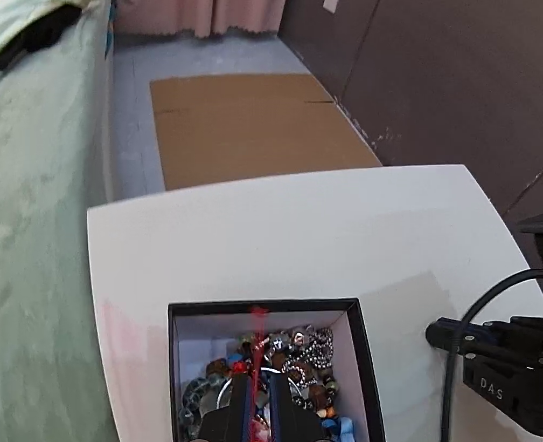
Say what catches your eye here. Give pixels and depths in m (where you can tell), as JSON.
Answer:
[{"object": "dark wall", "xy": [498, 57]}, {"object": "red cord bracelet", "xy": [257, 348]}, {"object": "black jewelry box", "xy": [366, 375], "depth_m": 0.156}]

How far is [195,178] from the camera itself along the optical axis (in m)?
0.897

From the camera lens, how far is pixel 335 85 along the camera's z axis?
4.082 feet

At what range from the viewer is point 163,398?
174mm

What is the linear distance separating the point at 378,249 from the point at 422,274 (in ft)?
0.153

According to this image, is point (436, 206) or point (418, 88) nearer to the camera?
point (436, 206)

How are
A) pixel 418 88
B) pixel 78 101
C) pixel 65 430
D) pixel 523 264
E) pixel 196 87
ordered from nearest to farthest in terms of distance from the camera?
pixel 65 430, pixel 523 264, pixel 78 101, pixel 418 88, pixel 196 87

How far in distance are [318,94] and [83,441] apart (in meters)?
1.346

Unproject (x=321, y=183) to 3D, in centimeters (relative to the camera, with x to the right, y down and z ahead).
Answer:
(4.7, -3.7, 31.2)

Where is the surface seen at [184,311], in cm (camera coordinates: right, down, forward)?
(-4.4, 4.5, 15.9)

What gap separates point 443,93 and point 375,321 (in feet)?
2.598

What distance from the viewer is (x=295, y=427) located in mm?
77

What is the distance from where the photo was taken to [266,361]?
179mm

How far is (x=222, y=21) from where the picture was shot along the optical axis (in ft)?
4.505

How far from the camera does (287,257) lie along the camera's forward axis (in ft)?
0.836

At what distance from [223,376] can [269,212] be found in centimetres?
14.7

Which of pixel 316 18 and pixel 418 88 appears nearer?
pixel 418 88

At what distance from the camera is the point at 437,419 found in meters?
0.194
